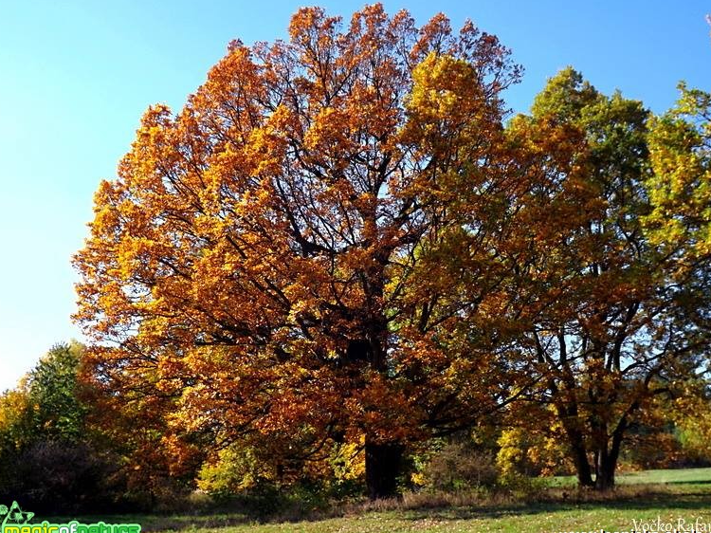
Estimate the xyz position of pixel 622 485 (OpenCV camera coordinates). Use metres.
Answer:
(11.89, 9.73, 27.32)

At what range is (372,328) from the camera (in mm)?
19875

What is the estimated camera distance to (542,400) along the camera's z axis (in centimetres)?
2127

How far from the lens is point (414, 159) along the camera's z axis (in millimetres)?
20800

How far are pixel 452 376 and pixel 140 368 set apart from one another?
11012 mm

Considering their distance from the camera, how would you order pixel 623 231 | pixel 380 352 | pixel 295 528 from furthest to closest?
pixel 623 231 > pixel 380 352 > pixel 295 528

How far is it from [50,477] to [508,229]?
1996cm

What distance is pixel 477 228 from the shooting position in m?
19.7

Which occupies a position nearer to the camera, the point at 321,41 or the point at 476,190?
the point at 476,190

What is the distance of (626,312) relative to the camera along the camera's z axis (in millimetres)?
24393

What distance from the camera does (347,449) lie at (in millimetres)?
24518

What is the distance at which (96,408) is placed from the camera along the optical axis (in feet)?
70.1

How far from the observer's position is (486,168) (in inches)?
771

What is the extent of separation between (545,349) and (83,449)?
19.7m

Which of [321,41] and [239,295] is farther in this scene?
[321,41]

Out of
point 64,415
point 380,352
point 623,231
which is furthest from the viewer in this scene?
point 64,415

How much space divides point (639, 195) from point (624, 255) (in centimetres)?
333

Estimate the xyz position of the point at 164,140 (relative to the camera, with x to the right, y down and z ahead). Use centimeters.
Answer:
(-648, -426, 2059)

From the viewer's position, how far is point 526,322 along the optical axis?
17.8 meters

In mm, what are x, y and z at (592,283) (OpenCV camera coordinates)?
(7418, 516, 19120)

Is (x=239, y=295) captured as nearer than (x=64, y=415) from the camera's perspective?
Yes

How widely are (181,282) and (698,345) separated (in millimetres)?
18108

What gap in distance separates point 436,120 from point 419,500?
12070mm
